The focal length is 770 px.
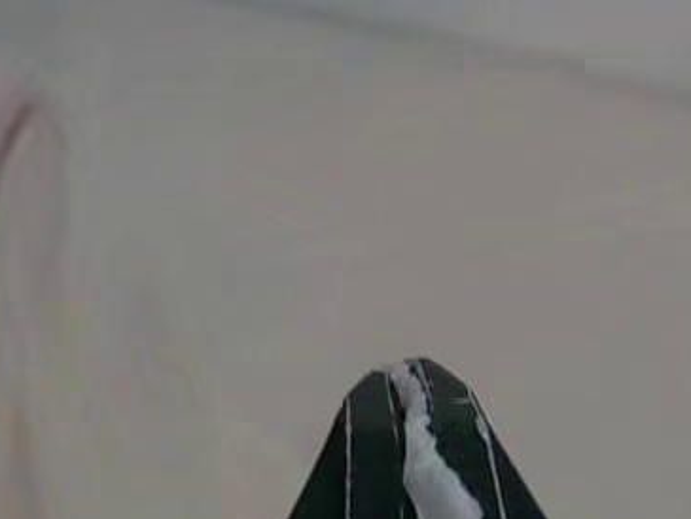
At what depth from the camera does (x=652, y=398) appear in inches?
21.15

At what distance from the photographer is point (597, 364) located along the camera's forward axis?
555 millimetres

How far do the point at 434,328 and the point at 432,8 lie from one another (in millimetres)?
448

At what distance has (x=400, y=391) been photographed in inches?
3.69

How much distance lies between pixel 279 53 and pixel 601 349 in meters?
0.467

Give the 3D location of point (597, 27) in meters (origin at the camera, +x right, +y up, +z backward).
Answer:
(0.277, 0.255, -0.845)

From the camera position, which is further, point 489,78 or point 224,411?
point 489,78

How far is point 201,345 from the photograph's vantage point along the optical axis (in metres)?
0.523

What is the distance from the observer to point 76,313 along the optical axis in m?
0.530

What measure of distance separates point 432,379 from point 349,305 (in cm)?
47.5

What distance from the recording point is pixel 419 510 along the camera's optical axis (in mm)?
76

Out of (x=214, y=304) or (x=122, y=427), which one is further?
(x=214, y=304)

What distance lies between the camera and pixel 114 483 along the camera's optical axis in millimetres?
445

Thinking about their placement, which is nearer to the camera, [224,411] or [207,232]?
[224,411]

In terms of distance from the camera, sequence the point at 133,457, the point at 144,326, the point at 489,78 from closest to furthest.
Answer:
the point at 133,457
the point at 144,326
the point at 489,78

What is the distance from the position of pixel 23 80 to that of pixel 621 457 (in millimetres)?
556

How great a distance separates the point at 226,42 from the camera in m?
0.827

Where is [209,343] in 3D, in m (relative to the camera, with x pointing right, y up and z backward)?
(-0.093, -0.058, -0.525)

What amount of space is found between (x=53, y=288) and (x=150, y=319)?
0.074 m

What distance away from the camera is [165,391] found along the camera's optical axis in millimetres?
493

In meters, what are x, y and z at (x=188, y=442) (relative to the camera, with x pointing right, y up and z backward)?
(-0.096, -0.112, -0.470)

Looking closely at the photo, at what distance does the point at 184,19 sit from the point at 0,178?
0.336m

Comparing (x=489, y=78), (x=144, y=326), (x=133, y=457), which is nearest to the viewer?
(x=133, y=457)
